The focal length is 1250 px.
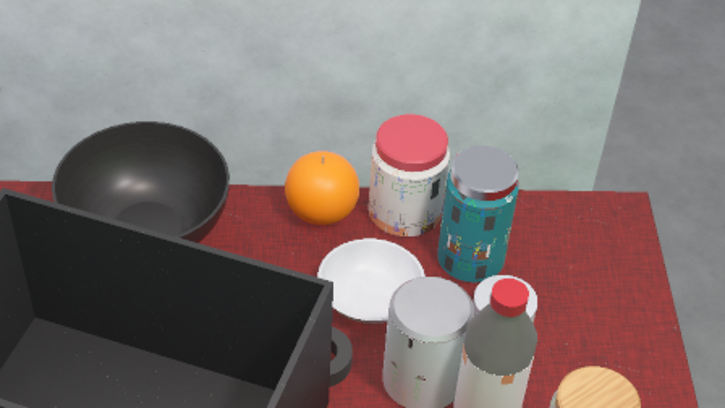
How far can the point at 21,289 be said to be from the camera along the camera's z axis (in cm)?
114.3

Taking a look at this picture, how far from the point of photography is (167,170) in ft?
4.28

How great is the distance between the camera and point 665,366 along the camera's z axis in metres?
1.18

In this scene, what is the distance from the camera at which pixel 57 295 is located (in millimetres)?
1148

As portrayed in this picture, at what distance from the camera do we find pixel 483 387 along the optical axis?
3.445 feet

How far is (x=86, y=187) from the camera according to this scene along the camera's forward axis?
1.27 metres

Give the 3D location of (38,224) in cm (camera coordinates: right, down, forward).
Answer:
(-28.0, 1.8, 108.1)

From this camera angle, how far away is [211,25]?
4.752 ft

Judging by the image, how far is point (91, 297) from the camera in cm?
113.1

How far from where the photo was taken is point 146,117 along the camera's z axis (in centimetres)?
154.8

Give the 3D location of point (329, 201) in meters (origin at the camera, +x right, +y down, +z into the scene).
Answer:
(-0.033, -0.002, 1.243)
